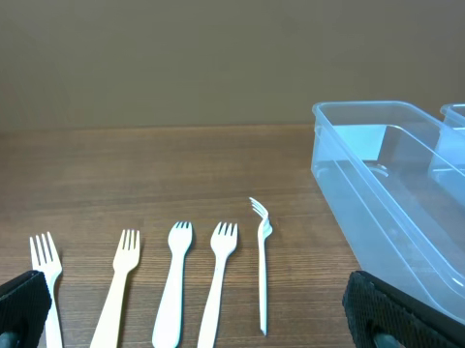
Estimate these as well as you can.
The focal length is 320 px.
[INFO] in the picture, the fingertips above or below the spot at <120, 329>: above
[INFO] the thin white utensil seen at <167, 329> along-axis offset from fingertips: 4.2 in
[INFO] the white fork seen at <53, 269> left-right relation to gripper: left
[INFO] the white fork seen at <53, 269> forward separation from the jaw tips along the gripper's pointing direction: 6.8 in
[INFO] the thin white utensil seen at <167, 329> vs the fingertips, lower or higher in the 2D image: lower
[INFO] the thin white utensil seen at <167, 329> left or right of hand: left
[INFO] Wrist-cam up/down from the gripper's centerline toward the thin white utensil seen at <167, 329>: down
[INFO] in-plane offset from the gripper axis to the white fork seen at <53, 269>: left: 5.8 in; down: 6.1 in
